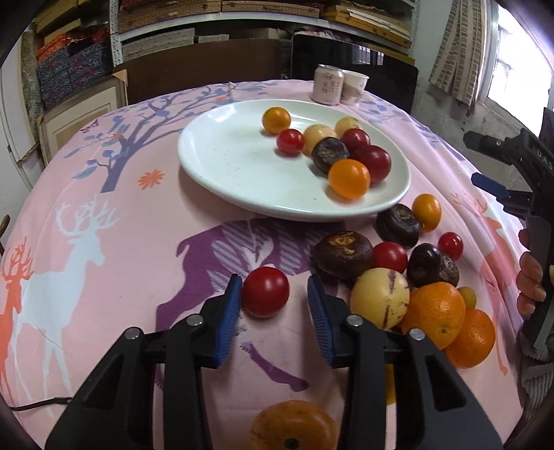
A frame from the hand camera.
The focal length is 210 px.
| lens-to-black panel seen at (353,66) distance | 1767mm |
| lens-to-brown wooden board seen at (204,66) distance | 801mm |
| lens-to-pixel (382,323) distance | 101mm |
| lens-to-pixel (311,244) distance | 163mm |
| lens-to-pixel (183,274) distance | 140mm |
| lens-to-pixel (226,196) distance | 141mm |
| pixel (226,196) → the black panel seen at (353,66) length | 2606mm |
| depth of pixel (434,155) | 279mm |
